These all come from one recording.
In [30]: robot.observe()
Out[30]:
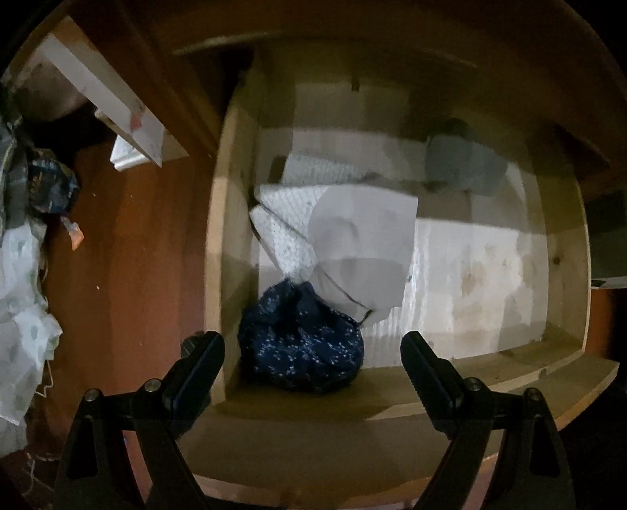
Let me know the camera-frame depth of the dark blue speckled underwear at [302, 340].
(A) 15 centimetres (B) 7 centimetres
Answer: (A) 15 centimetres
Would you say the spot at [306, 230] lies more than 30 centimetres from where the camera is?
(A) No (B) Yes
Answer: (A) No
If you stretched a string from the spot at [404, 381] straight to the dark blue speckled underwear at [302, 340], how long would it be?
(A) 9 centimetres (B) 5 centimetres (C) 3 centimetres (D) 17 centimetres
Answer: (A) 9 centimetres
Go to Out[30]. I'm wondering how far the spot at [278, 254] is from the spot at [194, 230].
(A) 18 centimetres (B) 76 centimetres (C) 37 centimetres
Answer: (C) 37 centimetres
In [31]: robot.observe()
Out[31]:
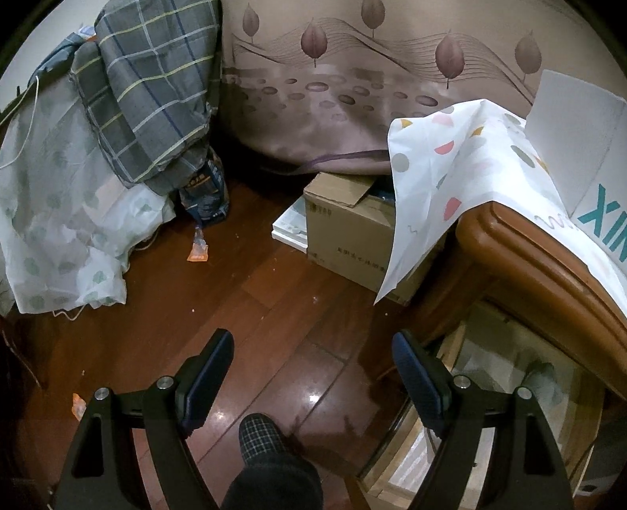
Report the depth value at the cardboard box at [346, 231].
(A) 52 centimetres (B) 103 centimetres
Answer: (A) 52 centimetres
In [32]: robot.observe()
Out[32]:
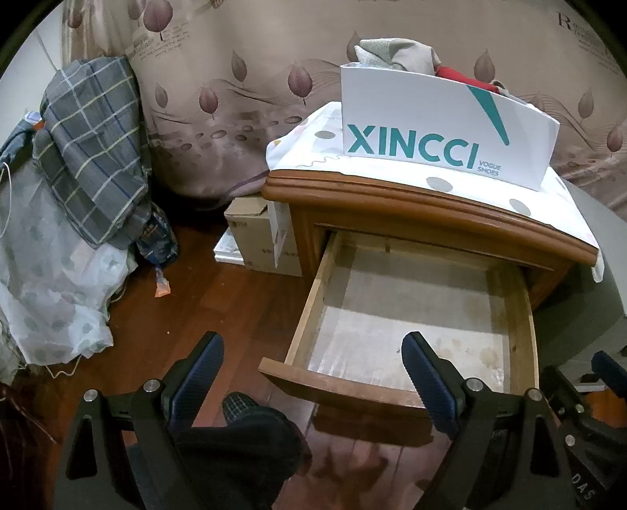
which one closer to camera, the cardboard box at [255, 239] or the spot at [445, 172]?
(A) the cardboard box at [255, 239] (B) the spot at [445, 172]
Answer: (B) the spot at [445, 172]
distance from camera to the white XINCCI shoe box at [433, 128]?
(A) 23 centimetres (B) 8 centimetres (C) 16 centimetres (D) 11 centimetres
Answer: (A) 23 centimetres
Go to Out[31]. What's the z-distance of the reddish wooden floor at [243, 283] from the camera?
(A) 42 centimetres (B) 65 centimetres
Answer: (B) 65 centimetres
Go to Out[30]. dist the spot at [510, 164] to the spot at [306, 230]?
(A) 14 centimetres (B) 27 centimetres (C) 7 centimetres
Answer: (B) 27 centimetres
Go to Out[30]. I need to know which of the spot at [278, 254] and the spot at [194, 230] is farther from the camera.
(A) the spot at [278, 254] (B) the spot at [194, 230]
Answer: (B) the spot at [194, 230]
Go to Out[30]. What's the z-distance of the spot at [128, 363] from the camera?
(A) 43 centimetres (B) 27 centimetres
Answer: (A) 43 centimetres
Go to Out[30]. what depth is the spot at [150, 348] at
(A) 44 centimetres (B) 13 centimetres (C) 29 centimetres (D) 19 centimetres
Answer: (A) 44 centimetres
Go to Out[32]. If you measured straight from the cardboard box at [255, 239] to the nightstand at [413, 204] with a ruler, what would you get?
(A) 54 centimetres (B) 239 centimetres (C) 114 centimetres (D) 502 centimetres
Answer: (A) 54 centimetres
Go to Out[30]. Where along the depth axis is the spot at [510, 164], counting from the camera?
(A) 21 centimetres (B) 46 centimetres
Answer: (A) 21 centimetres
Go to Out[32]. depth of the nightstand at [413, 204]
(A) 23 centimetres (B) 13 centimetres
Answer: (A) 23 centimetres
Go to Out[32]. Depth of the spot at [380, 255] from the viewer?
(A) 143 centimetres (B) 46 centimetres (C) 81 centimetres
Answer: (B) 46 centimetres
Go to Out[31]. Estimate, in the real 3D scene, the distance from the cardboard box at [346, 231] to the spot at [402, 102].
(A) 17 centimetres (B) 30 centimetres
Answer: (B) 30 centimetres
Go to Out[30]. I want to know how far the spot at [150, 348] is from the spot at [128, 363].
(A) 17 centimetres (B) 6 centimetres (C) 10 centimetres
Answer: (C) 10 centimetres
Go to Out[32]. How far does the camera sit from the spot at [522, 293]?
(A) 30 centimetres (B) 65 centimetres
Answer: (A) 30 centimetres
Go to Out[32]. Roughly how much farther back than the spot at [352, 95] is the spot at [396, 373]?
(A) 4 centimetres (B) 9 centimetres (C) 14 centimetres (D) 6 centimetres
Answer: (B) 9 centimetres
